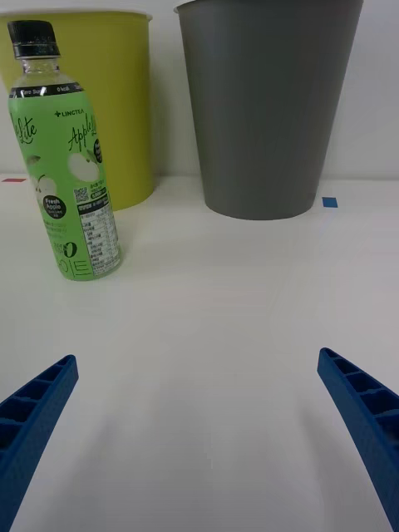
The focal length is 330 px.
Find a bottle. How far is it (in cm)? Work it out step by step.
Location: (56, 130)
Endpoints: (24, 158), (97, 137)
Size in pixels = √((97 - 24)² + (158 - 137)²) = 76 px
Physical size ≈ 5.9 cm
Distance from the camera = focal length × physical size / size in pixels = 330 × 5.9 / 76 = 25.6 cm
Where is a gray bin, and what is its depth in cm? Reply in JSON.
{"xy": [265, 98], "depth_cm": 33.3}
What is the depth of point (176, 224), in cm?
41.8
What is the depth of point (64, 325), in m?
0.267
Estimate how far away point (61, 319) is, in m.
0.273
